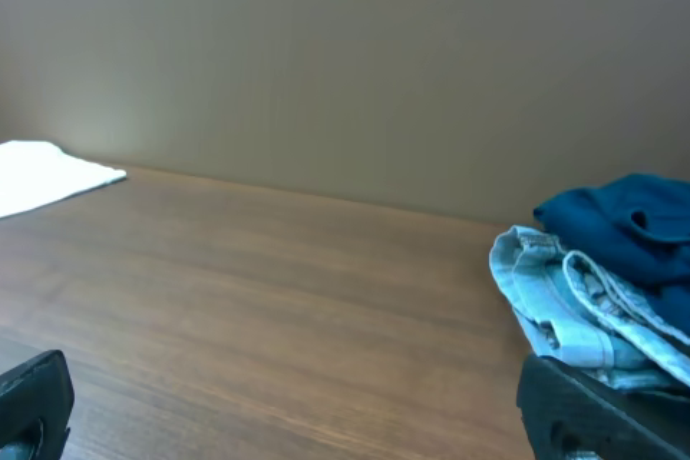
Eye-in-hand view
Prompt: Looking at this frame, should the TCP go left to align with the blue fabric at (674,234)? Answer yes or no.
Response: No.

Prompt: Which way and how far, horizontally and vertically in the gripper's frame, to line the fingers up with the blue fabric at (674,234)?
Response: Right: 11.2 inches and down: 3.8 inches.

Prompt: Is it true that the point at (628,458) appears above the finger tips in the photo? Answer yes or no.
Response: No.

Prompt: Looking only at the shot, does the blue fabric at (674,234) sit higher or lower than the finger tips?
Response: Higher.

